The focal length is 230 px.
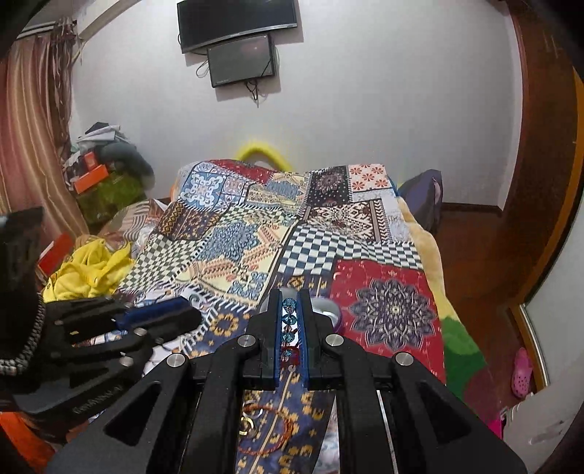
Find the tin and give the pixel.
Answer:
[331,311]

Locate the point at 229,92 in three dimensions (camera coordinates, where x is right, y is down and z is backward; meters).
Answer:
(-0.349, -0.933, -1.161)

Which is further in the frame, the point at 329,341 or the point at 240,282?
the point at 240,282

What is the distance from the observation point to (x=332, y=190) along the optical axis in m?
0.689

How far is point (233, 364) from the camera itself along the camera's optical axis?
6.5 centimetres

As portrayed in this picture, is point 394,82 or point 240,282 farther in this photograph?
point 394,82

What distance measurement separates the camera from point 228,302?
1.053 ft

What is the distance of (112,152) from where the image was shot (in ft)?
3.867

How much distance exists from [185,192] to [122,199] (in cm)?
116.6

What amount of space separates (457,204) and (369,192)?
137.9 centimetres

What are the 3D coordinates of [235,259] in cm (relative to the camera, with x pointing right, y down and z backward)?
(-8.5, 3.0, -38.0)

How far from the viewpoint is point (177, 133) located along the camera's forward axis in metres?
1.341

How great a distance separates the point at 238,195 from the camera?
2.125 ft

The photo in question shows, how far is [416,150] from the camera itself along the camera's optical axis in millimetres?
1234

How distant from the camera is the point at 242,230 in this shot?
1.455 feet

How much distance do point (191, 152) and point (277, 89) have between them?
736 mm

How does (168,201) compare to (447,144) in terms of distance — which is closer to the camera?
(168,201)

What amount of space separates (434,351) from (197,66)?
168.4cm
